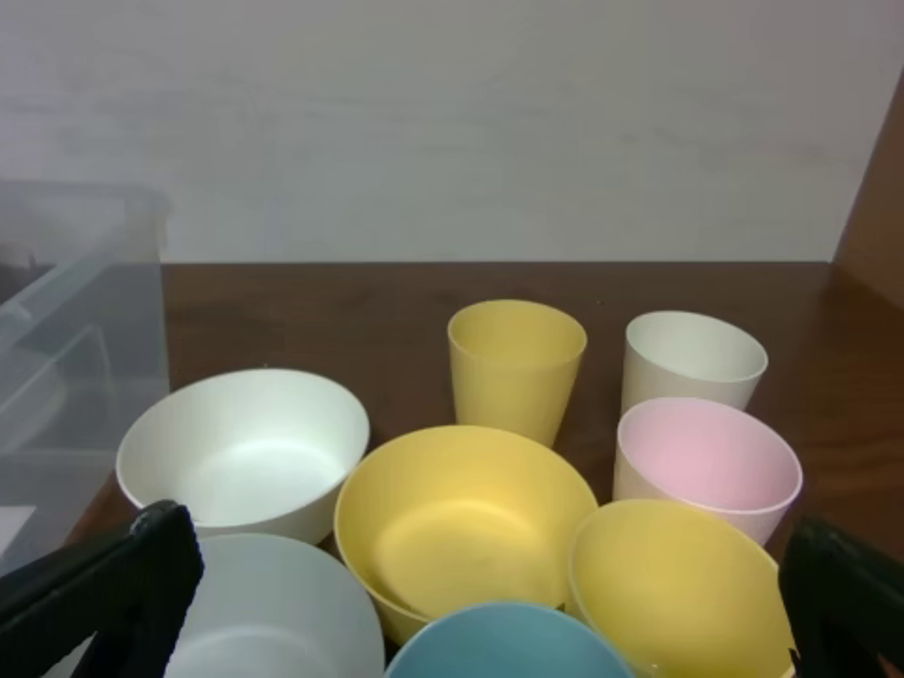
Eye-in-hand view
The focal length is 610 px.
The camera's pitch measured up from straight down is 60 deg.
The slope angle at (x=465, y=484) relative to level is 76 deg.
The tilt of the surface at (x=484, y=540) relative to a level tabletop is 1 deg.
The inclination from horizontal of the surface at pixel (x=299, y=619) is 76 deg.
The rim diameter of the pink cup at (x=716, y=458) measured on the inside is 3 in.
